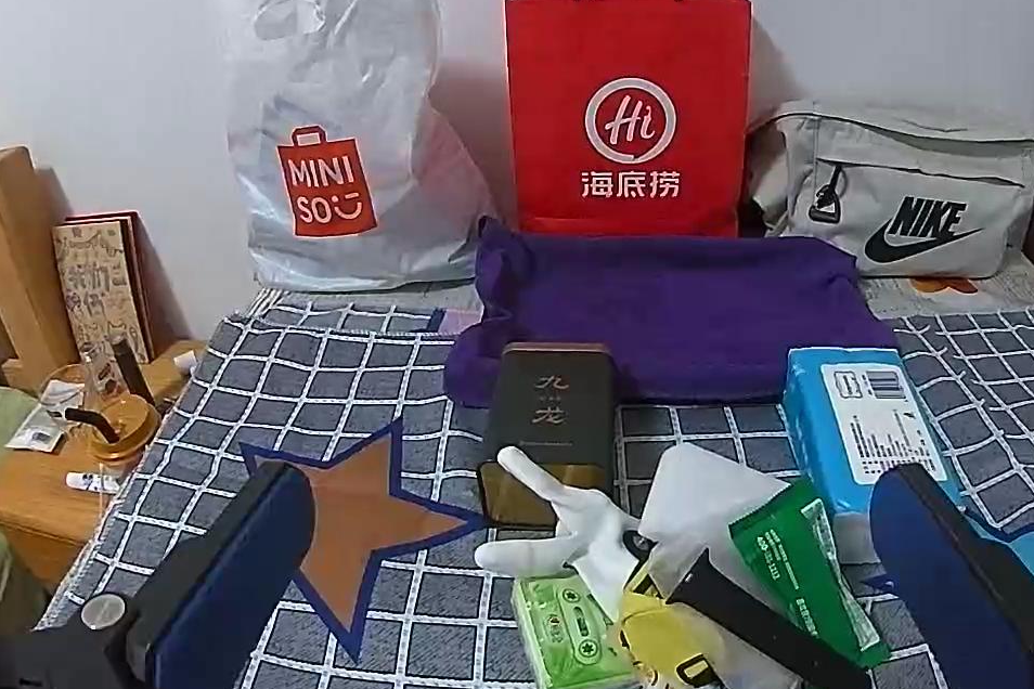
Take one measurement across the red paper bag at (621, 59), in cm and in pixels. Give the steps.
Real size ~ 22.6 cm
Edge pixels: (507, 59), (749, 59)
Size in pixels = 749 - 507 = 242 px
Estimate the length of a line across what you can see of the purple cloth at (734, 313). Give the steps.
Real size ~ 34.1 cm
Edge pixels: (485, 313), (869, 313)
Size in pixels = 869 - 485 = 384 px
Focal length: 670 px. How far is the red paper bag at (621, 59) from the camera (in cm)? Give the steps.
Depth = focal length * real size / size in pixels = 670 * 22.6 / 242 = 62.6 cm
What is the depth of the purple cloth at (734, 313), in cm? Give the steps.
Depth = focal length * real size / size in pixels = 670 * 34.1 / 384 = 59.5 cm
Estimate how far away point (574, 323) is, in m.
0.598
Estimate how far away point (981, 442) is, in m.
0.447
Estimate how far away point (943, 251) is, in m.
0.655
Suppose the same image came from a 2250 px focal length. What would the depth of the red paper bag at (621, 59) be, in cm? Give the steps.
Depth = focal length * real size / size in pixels = 2250 * 22.6 / 242 = 210.1 cm
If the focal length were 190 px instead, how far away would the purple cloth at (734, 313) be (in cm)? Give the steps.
Depth = focal length * real size / size in pixels = 190 * 34.1 / 384 = 16.9 cm
